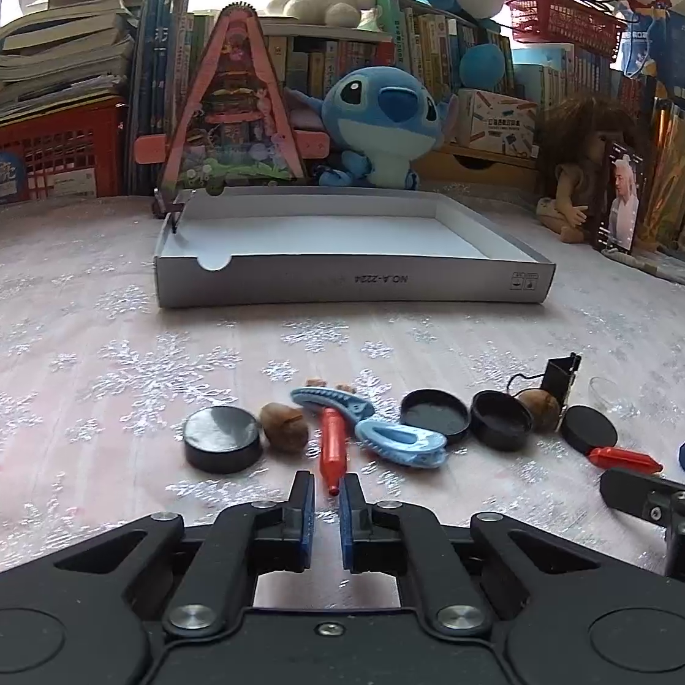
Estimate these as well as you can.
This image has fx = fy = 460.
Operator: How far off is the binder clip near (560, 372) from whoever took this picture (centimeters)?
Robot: 21.2 cm
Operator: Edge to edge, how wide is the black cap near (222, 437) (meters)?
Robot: 0.031 m
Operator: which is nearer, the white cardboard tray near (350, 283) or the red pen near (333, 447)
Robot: the red pen
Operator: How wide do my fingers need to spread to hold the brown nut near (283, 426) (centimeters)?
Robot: 1.9 cm
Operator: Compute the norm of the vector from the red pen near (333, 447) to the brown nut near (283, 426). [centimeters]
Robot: 2.2 cm
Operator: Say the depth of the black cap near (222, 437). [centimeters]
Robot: 17.9 cm
